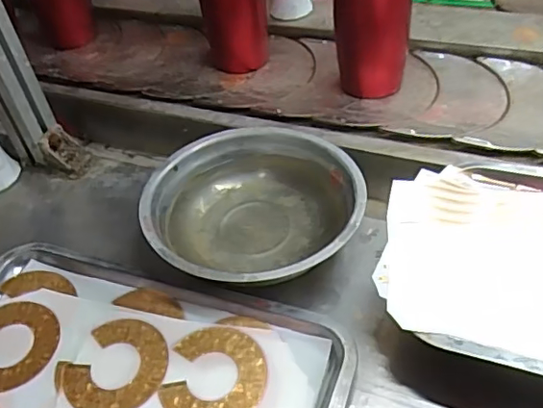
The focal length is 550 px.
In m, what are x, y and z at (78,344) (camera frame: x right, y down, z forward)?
(-0.163, 0.118, 0.460)

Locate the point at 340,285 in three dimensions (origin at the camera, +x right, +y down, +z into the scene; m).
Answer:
(0.061, 0.072, 0.490)

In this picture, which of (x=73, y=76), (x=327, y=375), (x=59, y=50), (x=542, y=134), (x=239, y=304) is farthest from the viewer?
(x=59, y=50)

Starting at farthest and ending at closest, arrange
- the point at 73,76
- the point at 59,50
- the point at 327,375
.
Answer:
the point at 59,50 → the point at 73,76 → the point at 327,375

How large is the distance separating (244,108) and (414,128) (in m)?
0.192

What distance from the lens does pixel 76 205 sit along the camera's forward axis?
616 millimetres

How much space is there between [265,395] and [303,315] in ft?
0.226

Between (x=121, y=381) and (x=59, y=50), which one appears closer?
(x=121, y=381)

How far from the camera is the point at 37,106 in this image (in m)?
0.616

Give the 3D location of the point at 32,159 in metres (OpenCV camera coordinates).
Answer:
(-0.285, -0.053, 0.648)

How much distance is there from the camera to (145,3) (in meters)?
0.875

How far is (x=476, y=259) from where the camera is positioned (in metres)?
0.429

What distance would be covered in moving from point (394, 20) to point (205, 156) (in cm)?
25.3

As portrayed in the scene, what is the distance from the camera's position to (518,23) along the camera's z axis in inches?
27.65

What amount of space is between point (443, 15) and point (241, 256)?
0.452 m

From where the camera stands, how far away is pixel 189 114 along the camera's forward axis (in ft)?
2.080

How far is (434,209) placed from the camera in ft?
1.512

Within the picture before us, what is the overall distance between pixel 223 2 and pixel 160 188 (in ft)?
0.880

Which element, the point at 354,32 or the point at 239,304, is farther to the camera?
the point at 354,32

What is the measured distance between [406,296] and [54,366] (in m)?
0.288

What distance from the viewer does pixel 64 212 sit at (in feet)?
2.009

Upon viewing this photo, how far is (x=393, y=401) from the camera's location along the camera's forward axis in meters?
0.407

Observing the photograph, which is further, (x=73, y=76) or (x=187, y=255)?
(x=73, y=76)
